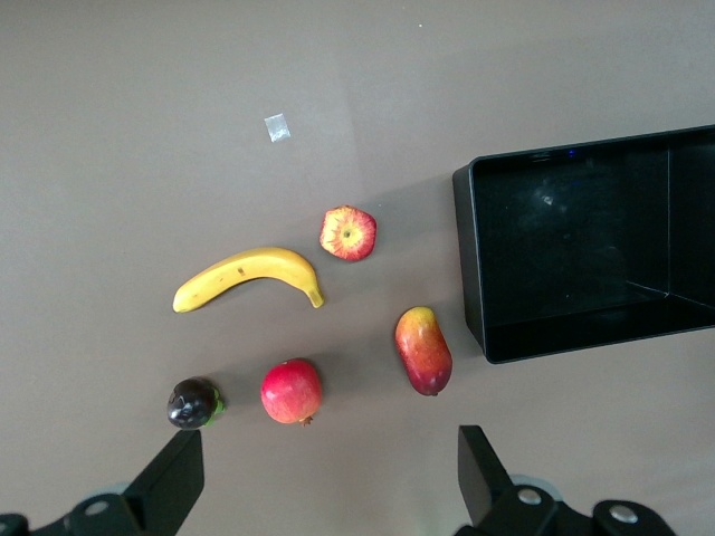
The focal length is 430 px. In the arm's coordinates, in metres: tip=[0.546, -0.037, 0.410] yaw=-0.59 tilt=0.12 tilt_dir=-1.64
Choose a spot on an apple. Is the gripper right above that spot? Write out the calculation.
Apple: at (349, 232)
Spot straight below the gripper: (333, 259)
Error right in the picture ≈ 0.019 m
Error up in the picture ≈ 0.040 m
Picture right, in the arm's axes = (cos(yaw), sin(yaw)) = (cos(-0.59), sin(-0.59)) = (0.831, -0.556)
Picture up, in the arm's axes = (-sin(yaw), cos(yaw)) = (0.556, 0.831)
Move = error right · picture right + error up · picture up = 0.019 · (0.831, -0.556) + 0.040 · (0.556, 0.831) = (0.038, 0.023) m
Target = tip + move = (0.546, -0.037) + (0.038, 0.023) = (0.584, -0.014) m
Distance to move = √(0.038² + 0.023²) = 0.044 m
Lined up (within 0.02 m)? 0.044 ≥ 0.02, so no
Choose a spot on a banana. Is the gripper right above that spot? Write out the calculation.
Banana: at (246, 276)
Spot straight below the gripper: (333, 259)
Error right in the picture ≈ -0.108 m
Error up in the picture ≈ -0.012 m
Picture right, in the arm's axes = (cos(yaw), sin(yaw)) = (cos(-0.59), sin(-0.59)) = (0.831, -0.556)
Picture up, in the arm's axes = (-sin(yaw), cos(yaw)) = (0.556, 0.831)
Move = error right · picture right + error up · picture up = -0.108 · (0.831, -0.556) + (-0.012) · (0.556, 0.831) = (-0.096, 0.050) m
Target = tip + move = (0.546, -0.037) + (-0.096, 0.050) = (0.450, 0.013) m
Distance to move = √((-0.096)² + 0.050²) = 0.108 m
Lined up (within 0.02 m)? 0.108 ≥ 0.02, so no
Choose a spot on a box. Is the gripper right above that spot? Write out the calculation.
Box: at (468, 269)
Spot straight below the gripper: (333, 259)
Error right in the picture ≈ 0.169 m
Error up in the picture ≈ -0.012 m
Picture right, in the arm's axes = (cos(yaw), sin(yaw)) = (cos(-0.59), sin(-0.59)) = (0.831, -0.556)
Picture up, in the arm's axes = (-sin(yaw), cos(yaw)) = (0.556, 0.831)
Move = error right · picture right + error up · picture up = 0.169 · (0.831, -0.556) + (-0.012) · (0.556, 0.831) = (0.134, -0.104) m
Target = tip + move = (0.546, -0.037) + (0.134, -0.104) = (0.680, -0.141) m
Distance to move = √(0.134² + (-0.104)²) = 0.170 m
Lined up (within 0.02 m)? 0.170 ≥ 0.02, so no
